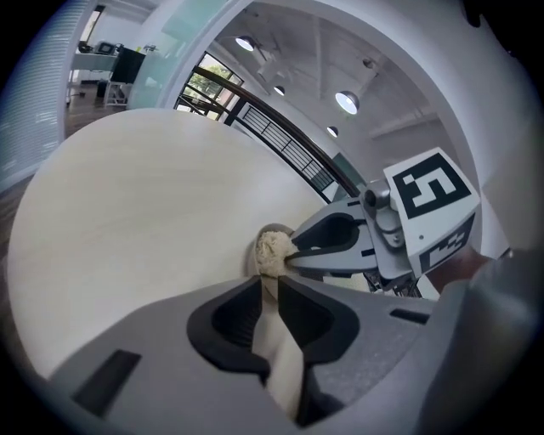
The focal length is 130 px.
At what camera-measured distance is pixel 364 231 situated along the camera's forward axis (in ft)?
0.380

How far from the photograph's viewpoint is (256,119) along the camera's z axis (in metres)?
5.728

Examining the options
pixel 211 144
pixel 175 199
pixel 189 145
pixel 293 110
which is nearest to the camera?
pixel 175 199

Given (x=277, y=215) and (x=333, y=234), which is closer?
(x=333, y=234)

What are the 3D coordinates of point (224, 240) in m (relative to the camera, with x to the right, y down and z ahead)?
(-0.063, 0.036, 0.169)

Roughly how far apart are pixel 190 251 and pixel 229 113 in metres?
1.219

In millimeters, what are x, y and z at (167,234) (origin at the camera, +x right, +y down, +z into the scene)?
(-117, 23, 121)

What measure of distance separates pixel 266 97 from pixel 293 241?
7553 millimetres

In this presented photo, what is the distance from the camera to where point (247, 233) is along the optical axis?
0.672ft

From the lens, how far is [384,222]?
3.77 inches

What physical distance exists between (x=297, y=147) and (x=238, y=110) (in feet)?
18.331

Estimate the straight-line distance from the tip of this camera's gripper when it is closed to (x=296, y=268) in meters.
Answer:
0.039

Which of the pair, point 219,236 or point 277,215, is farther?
point 277,215

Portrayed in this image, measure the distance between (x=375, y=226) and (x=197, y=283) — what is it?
19.1 cm

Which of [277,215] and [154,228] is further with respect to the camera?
[277,215]

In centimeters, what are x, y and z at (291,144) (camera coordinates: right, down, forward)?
(101.3, -343.3, 577.4)

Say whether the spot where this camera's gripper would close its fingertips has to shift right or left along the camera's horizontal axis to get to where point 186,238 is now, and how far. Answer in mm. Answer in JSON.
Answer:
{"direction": "left", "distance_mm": 108}

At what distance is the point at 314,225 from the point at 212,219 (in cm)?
14.2

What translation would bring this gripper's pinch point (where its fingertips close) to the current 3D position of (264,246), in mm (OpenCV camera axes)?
(-15, -13, 44)

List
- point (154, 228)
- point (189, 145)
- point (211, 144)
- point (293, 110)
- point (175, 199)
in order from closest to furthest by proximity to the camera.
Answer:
point (154, 228) → point (175, 199) → point (189, 145) → point (211, 144) → point (293, 110)

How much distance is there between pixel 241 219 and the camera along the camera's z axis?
0.217 metres

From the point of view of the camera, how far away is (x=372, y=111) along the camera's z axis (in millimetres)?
2835

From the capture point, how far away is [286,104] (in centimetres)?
491.5

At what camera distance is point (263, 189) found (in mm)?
345

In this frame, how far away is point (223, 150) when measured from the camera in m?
0.345

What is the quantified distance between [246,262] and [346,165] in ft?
22.184
